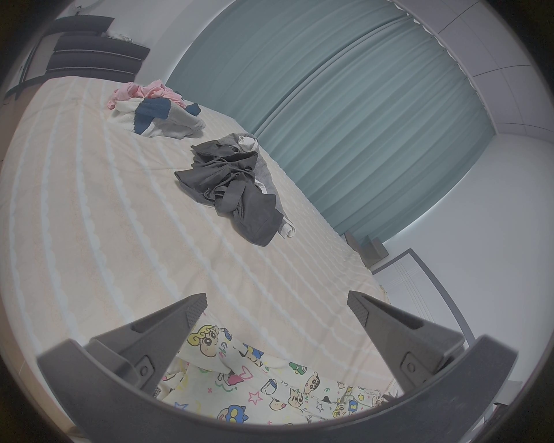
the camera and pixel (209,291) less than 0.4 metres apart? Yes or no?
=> yes
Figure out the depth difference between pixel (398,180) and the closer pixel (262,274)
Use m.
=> about 0.824 metres
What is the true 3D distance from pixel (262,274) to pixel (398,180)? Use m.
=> about 1.565 metres
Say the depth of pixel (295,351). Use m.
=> about 0.257 metres
